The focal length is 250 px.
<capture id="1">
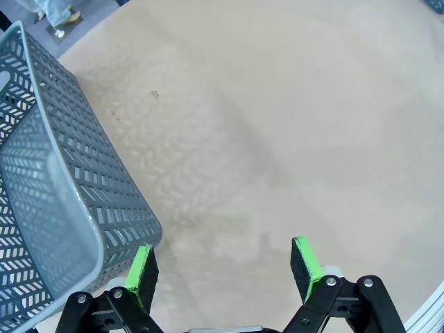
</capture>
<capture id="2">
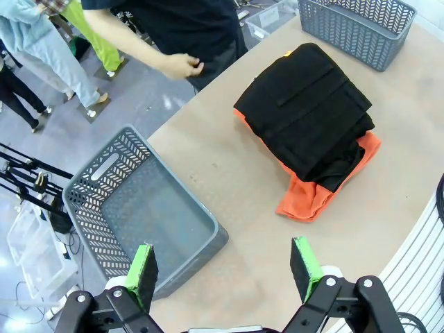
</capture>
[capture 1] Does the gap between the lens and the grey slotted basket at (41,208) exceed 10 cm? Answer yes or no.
Yes.
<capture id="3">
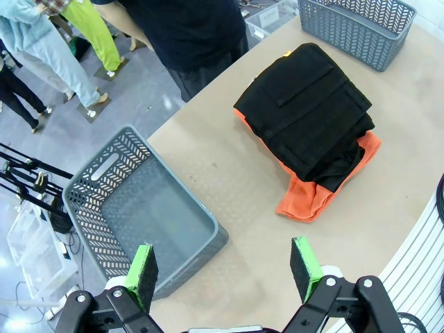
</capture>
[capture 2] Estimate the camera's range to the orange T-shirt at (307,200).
44.2 cm.
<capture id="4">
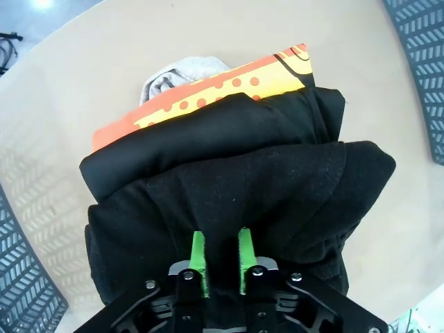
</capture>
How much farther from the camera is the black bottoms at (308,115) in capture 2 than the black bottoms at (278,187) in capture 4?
26.7 cm.
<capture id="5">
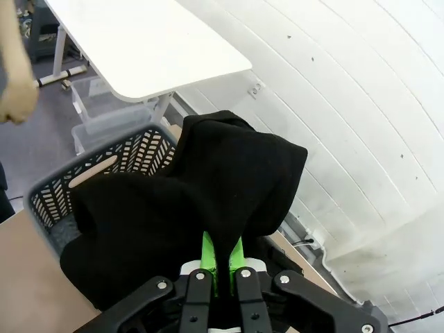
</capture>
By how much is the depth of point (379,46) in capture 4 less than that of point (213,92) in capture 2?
40.2 cm.
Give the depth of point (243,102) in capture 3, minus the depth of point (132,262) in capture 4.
34.4 cm.
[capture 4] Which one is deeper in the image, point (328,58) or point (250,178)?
Point (328,58).
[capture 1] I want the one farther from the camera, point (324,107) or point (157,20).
Point (157,20).
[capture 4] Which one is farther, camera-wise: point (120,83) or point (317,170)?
Point (120,83).
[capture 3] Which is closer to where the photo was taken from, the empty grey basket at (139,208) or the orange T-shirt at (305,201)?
The orange T-shirt.
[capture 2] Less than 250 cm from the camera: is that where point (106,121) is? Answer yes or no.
Yes.
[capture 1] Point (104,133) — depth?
27.8 cm.
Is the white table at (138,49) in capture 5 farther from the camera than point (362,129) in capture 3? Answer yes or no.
Yes.
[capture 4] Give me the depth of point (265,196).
12.8 cm.
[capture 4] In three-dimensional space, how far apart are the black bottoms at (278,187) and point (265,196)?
0.7 cm.
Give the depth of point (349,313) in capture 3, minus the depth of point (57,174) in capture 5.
-15.6 cm.
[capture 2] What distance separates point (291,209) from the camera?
44.3 cm.
